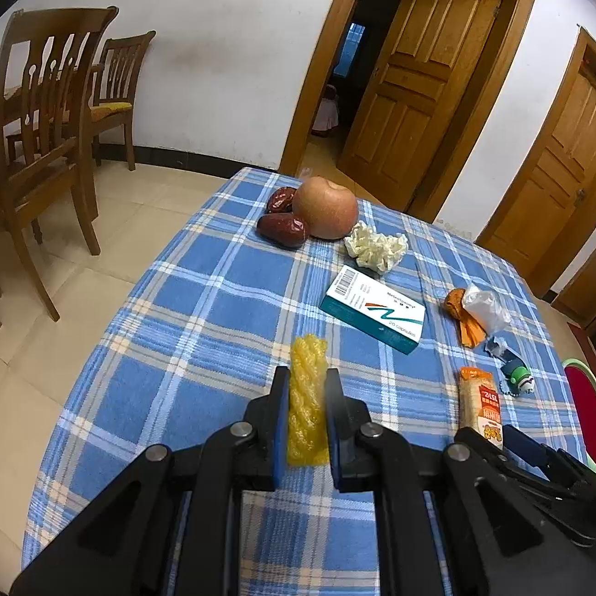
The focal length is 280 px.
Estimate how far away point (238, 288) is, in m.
0.233
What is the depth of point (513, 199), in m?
1.364
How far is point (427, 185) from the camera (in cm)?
154.7
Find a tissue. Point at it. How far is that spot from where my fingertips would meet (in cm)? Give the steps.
Where the fingertips would meet: pixel (310, 377), depth ≈ 13.1 cm
Tissue: pixel (376, 251), depth ≈ 27.0 cm
Ahead = object depth - fingertip depth = 27.0 - 13.1 = 13.9 cm
Right of the fingertips ≈ 6.5 cm
Down from the fingertips ≈ -8.6 cm
Total distance = sqrt(ahead^2 + right^2 + down^2) = sqrt(13.9^2 + 6.5^2 + (-8.6)^2) = 17.6 cm
